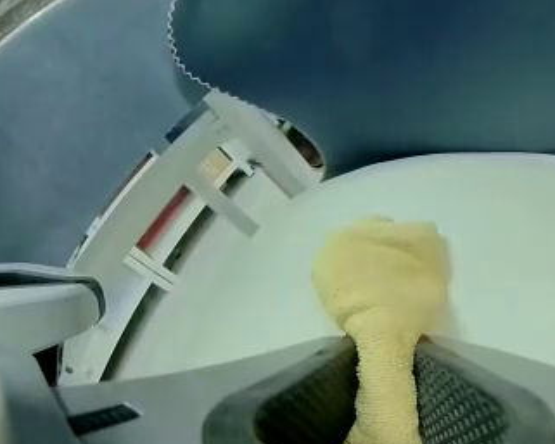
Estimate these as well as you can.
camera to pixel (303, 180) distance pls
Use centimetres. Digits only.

42.6

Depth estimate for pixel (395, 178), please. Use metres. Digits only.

0.201

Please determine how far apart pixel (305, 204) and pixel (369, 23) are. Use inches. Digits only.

7.3

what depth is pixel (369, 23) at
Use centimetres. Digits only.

13.9

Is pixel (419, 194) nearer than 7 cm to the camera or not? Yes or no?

No

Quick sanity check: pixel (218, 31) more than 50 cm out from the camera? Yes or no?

No

